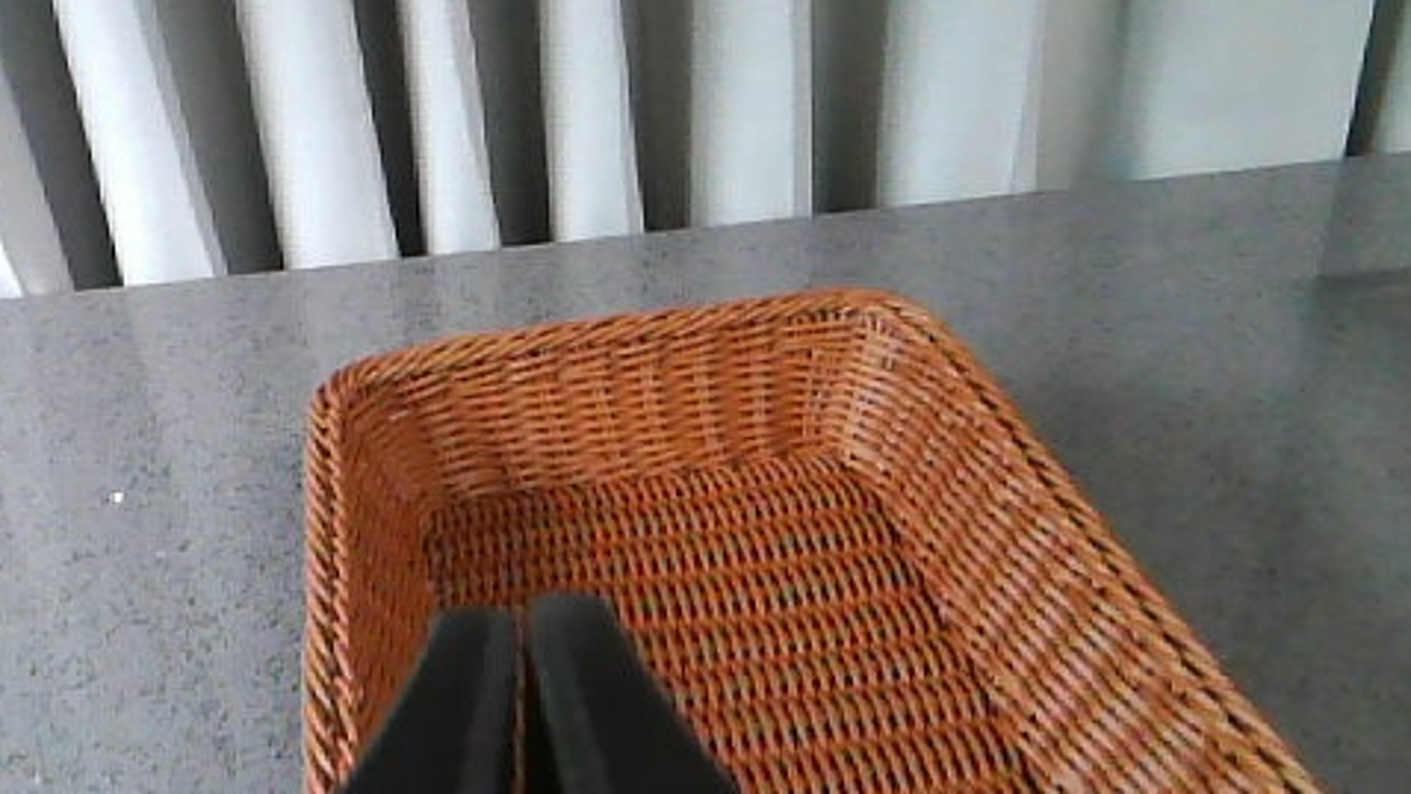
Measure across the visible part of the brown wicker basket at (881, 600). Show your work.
Actual size ≈ 31.8 cm
Edge pixels: (310, 454), (1321, 792)
Size in the image = sqrt((1321 - 310)^2 + (792 - 454)^2) = 1066 px
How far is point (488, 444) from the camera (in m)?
0.57
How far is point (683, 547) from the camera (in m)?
0.53
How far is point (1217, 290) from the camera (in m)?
0.69
